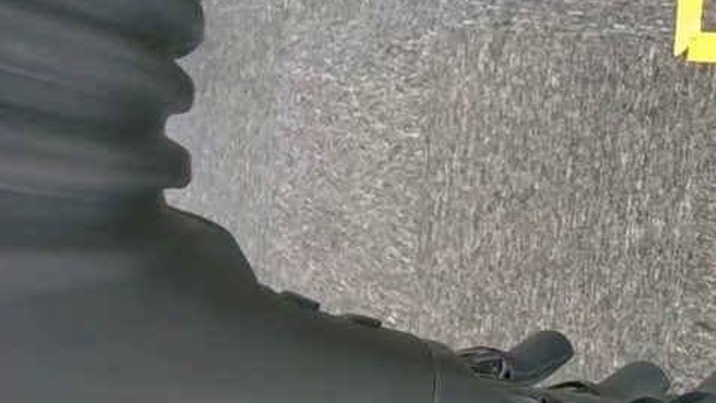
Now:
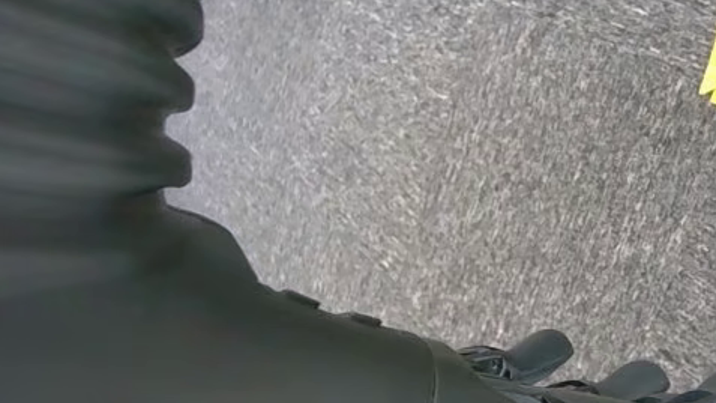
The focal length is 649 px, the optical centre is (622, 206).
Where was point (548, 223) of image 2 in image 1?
[550, 228]
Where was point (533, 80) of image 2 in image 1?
[503, 91]
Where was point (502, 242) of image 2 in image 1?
[507, 262]
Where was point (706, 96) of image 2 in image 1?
[682, 56]
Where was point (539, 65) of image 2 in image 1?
[505, 75]
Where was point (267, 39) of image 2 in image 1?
[223, 130]
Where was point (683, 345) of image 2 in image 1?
out of view
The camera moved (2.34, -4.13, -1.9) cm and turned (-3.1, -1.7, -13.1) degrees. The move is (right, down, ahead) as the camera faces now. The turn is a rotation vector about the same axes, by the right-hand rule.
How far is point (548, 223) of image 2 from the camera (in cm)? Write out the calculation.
Same point in image 1: (550, 228)
Lens distortion: small
Corrected for the turn = (550, 228) rotated by (3.1, 1.7, 13.1) degrees = (570, 179)
Disparity in y = 179 - 223 = -44 px
Pixels from centre = 179 - 206 = -27 px
Depth = (focal length * move down - pixels from centre * move ahead) / disparity = (649 * (-4.13) - (-27) * (-1.9)) / (-44) = (-2680.37 - 51.3) / (-44) = -2731.67 / (-44) = 62.1 cm
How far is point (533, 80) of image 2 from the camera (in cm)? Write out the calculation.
Same point in image 1: (503, 91)
Lens distortion: small
Corrected for the turn = (503, 91) rotated by (3.1, 1.7, 13.1) degrees = (555, 33)
Disparity in y = 33 - 80 = -47 px
Pixels from centre = 33 - 206 = -173 px
Depth = (focal length * move down - pixels from centre * move ahead) / disparity = (649 * (-4.13) - (-173) * (-1.9)) / (-47) = (-2680.37 - 328.7) / (-47) = -3009.07 / (-47) = 64.0 cm
